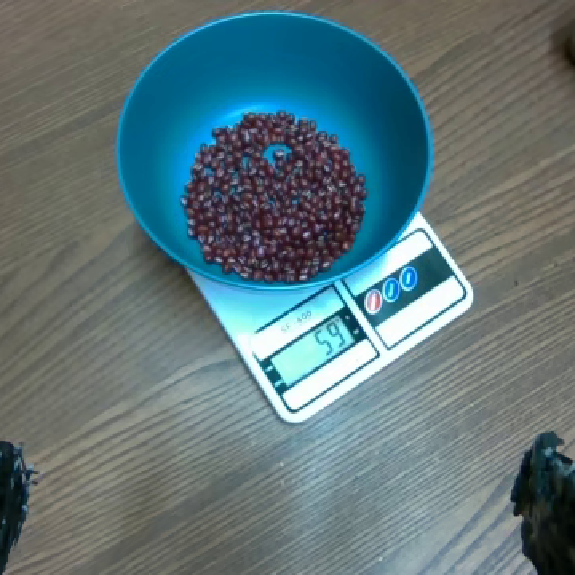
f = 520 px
> Estimate the distance from the camera to the light blue bowl at (264, 61). In cm, please. Round it. Return JSON.
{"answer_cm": 32}
> With a tolerance of 4.5 cm, is the gripper pointed at the light blue bowl at (264, 61)? Return JSON.
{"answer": false}
> How far should I advance the hand so its fingertips are level with the white scale at (317, 336), in cm? Round it. Return JSON.
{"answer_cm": 21}
> Need to know: does aligning with the white scale at (317, 336) require a leftward move of the jaws? Return JSON.
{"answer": false}
